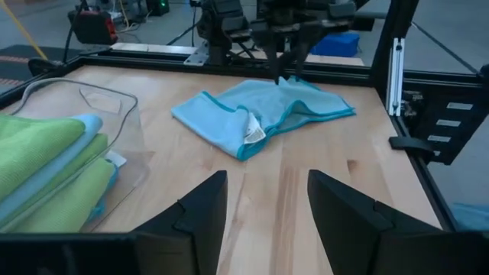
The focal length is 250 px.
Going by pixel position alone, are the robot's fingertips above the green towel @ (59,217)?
Yep

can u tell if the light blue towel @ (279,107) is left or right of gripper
Right

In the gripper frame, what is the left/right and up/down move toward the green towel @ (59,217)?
19.5 cm to the left, 9.9 cm down

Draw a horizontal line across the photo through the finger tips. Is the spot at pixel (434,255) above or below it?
Below

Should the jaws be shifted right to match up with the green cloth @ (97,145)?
Nope

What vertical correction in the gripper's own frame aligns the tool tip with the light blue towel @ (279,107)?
3.9 cm down

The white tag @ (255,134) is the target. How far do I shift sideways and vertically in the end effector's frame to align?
0.3 cm to the right, 6.3 cm down

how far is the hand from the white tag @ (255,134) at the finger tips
26.4 cm

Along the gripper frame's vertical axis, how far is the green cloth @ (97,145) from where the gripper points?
5.5 cm down

